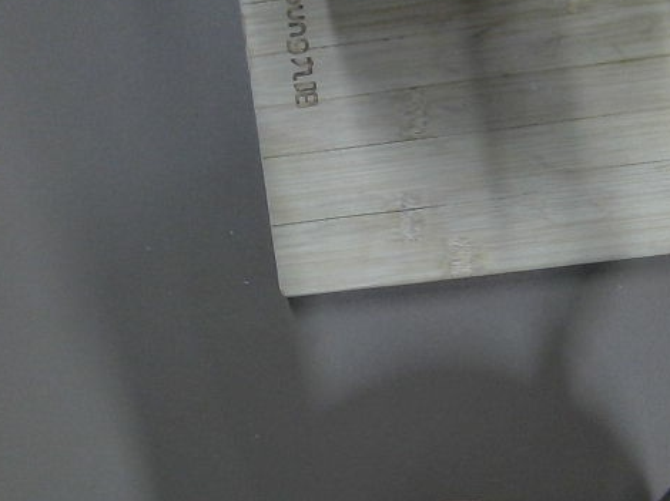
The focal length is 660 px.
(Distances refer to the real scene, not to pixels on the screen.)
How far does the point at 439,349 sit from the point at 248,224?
111 mm

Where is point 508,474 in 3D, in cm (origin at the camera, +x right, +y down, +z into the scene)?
(8.6, 11.2, 32.0)

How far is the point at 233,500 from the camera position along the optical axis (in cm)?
33.6

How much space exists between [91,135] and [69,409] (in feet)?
0.45

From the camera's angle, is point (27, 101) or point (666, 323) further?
point (27, 101)

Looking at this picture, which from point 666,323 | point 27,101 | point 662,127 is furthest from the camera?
point 27,101

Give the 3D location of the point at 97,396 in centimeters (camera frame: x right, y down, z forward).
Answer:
(-12.0, 7.4, 33.8)

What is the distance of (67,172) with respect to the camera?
0.33 m

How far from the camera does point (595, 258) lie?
0.957ft

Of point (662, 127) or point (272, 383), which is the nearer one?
point (662, 127)

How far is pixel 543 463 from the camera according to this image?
0.32 m

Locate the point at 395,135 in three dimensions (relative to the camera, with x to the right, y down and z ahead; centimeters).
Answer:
(2.7, -5.1, 29.5)

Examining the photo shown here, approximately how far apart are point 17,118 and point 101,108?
42mm

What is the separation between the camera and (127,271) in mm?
331

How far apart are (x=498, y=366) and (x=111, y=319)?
0.19m

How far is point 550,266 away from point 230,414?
0.566ft

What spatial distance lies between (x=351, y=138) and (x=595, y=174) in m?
0.11

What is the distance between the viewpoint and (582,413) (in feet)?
1.03

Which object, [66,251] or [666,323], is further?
[66,251]

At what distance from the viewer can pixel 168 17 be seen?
1.045 ft

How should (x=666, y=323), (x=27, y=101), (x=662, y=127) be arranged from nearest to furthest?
(x=662, y=127), (x=666, y=323), (x=27, y=101)

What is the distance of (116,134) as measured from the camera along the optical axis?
1.069 feet

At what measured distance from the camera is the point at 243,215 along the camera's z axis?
0.32 m
